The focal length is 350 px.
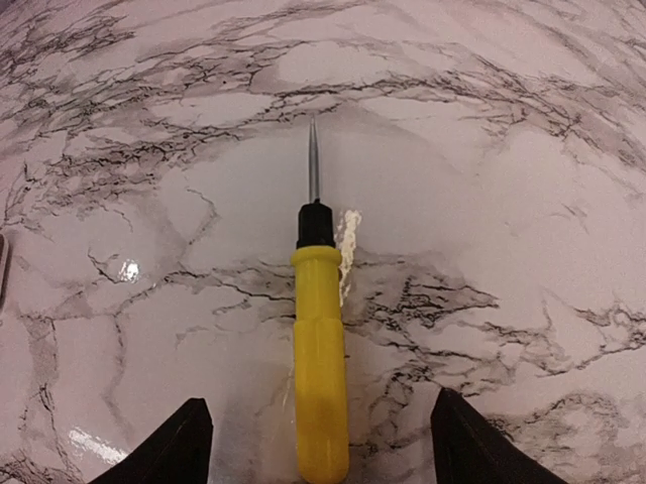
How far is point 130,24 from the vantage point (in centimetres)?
23.7

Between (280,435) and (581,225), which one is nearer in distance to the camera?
(280,435)

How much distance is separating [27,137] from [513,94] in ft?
1.088

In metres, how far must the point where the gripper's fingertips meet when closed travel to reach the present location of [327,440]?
0.010

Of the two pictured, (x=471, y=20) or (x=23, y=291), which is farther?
(x=471, y=20)

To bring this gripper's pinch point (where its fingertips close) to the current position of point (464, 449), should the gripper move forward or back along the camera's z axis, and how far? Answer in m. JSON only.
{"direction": "back", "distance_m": 0.022}

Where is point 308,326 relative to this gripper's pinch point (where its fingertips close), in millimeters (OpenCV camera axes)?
(-4, -24, 15)

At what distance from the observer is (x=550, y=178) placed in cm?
14.4

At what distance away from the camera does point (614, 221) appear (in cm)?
13.2

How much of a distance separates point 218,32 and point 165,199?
0.455ft

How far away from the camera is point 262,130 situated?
166 mm

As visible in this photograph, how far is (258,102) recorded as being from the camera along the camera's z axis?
0.573 ft

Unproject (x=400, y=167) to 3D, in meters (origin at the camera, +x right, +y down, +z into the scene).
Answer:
(0.038, -0.032, 0.151)

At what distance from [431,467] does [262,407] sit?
0.065 m

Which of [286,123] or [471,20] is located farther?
[471,20]

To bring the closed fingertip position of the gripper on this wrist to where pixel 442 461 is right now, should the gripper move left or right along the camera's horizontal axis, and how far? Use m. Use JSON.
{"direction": "right", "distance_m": 0.036}

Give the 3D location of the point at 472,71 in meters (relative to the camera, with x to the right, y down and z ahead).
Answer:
(0.094, -0.101, 0.177)

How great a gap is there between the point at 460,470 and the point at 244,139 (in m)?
0.162

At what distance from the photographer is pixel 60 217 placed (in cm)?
15.7

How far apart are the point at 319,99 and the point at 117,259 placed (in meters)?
0.128

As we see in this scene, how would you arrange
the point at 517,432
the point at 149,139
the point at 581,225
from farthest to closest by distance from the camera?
the point at 149,139
the point at 581,225
the point at 517,432

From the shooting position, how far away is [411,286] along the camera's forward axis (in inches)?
5.09

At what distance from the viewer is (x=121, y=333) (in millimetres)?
129

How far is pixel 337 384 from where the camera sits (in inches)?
4.01

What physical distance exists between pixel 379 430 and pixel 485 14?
0.914ft

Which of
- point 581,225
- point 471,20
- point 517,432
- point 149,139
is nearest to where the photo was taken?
point 517,432

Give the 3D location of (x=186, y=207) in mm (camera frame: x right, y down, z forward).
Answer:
(-59, -15, 151)
